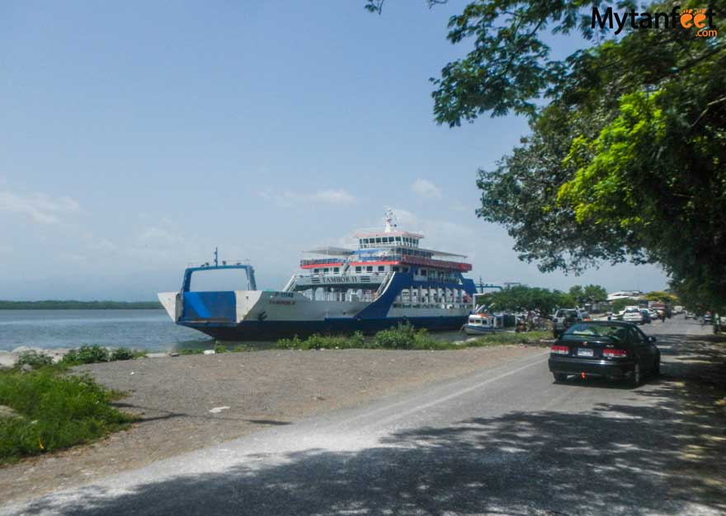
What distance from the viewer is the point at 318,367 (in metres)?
14.4

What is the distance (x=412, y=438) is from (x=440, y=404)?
2.58m

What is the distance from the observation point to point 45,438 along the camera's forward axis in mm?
6496

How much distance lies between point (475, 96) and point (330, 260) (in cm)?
4123

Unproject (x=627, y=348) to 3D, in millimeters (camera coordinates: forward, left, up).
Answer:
(10508, -4944, -1689)

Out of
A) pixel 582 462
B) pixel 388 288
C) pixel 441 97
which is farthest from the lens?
pixel 388 288

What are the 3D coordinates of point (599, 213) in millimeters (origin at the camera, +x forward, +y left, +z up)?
(10703, -4501, 856)

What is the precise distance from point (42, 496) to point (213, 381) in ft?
23.4

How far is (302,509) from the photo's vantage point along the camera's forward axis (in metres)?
4.14

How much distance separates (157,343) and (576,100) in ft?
126

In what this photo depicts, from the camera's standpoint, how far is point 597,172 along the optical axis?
30.1ft

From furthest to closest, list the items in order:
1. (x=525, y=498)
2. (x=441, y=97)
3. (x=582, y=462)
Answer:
(x=441, y=97) > (x=582, y=462) > (x=525, y=498)

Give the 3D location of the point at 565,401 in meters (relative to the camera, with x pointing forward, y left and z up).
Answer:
(9.10, -3.28, -2.33)

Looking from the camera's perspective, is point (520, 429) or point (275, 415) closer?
point (520, 429)

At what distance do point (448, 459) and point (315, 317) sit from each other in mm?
37564

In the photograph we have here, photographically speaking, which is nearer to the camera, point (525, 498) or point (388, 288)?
point (525, 498)

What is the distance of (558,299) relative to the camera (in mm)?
52500

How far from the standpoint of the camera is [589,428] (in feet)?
23.2

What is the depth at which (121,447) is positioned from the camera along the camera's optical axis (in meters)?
6.41

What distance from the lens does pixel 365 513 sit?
408 cm

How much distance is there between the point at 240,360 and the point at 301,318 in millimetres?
25845

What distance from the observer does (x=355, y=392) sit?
10742 millimetres
